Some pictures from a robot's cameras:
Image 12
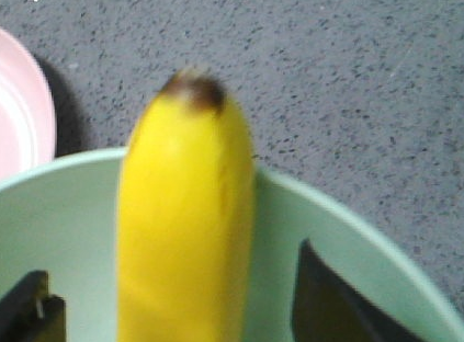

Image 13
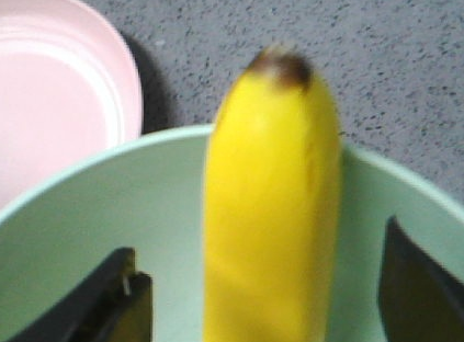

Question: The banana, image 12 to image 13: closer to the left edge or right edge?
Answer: right edge

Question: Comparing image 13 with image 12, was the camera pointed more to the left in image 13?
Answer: yes

